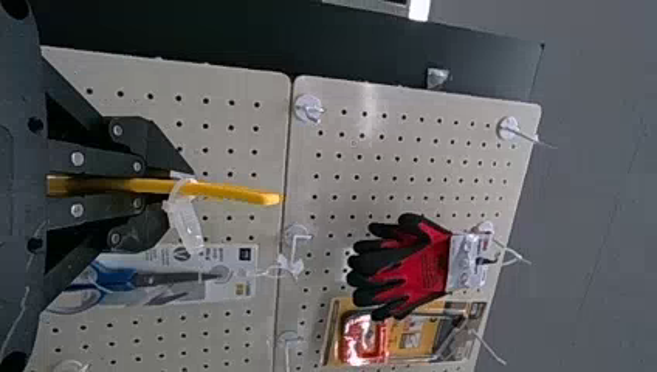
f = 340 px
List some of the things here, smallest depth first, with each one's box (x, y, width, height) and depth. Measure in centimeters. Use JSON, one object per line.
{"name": "blue handled scissors", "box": [48, 262, 183, 53], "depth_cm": 31.6}
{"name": "red and black gloves", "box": [347, 214, 104, 107], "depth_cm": 39.9}
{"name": "white pegboard", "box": [28, 48, 262, 324], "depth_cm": 40.1}
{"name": "white pegboard", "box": [277, 78, 264, 292], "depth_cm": 46.4}
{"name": "white plastic hook", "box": [497, 116, 59, 33], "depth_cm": 50.8}
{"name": "white plastic hook", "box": [279, 330, 25, 42], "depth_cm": 50.9}
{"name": "white plastic hook", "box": [471, 220, 23, 14], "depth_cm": 55.9}

